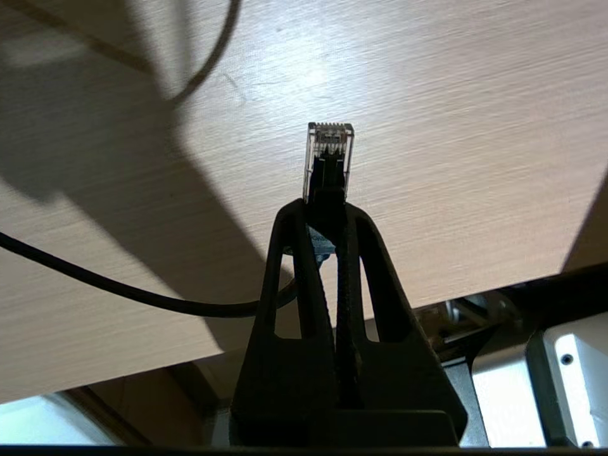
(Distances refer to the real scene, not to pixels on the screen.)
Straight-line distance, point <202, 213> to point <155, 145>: 5 cm.
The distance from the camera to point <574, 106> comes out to 26 cm.
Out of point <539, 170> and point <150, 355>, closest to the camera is point <539, 170>.
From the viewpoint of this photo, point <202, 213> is 27 cm away.
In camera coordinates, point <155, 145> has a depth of 24 cm.
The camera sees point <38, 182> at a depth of 25 cm.
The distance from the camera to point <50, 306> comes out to 29 cm.
